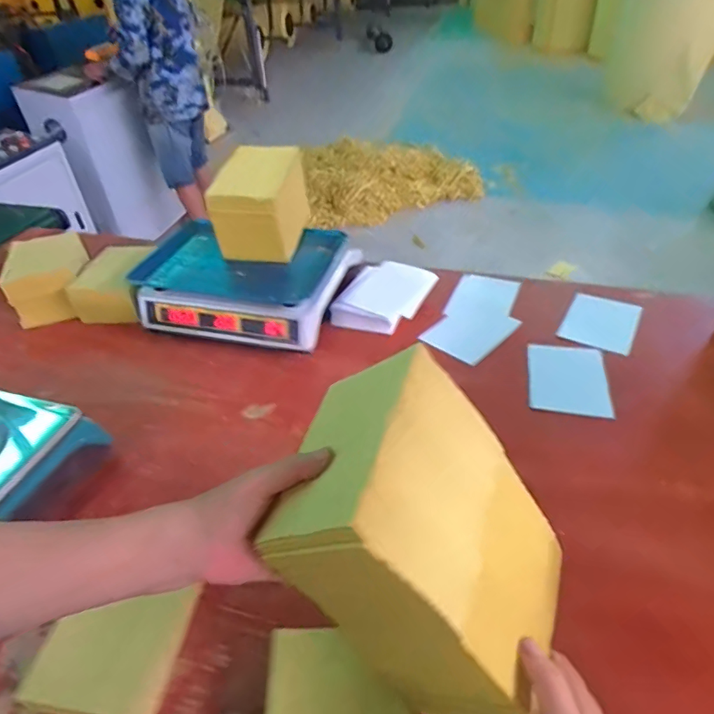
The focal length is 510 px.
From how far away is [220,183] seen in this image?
0.81 metres

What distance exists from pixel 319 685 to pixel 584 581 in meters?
0.27

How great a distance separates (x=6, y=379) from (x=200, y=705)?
63.7 centimetres

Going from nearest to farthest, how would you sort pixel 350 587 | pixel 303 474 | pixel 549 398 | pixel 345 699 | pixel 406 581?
pixel 406 581, pixel 350 587, pixel 303 474, pixel 345 699, pixel 549 398

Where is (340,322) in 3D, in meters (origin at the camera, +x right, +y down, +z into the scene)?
(-0.028, -0.060, 0.884)

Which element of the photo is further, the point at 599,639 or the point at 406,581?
the point at 599,639

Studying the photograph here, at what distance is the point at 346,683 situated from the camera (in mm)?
431

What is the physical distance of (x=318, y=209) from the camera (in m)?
2.78

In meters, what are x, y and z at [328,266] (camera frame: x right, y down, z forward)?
(-0.047, -0.148, 0.826)

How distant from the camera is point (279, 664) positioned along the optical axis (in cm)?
44.3

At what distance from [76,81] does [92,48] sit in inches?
6.08

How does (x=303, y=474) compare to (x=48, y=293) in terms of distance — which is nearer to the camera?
(x=303, y=474)

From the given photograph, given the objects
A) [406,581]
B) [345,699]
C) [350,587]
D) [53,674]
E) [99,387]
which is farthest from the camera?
[99,387]

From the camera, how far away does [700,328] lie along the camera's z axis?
82.2 cm

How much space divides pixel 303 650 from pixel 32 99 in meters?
2.16

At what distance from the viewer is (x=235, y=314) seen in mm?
804

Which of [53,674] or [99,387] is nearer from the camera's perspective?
[53,674]

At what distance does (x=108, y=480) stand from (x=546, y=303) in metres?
0.73

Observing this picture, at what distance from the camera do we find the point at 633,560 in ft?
1.70

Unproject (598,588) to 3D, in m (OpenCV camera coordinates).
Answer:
(0.234, 0.224, 0.491)

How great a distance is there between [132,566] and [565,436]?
0.53 metres

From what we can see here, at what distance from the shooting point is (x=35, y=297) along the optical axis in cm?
88.4

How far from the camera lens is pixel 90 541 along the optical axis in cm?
34.9
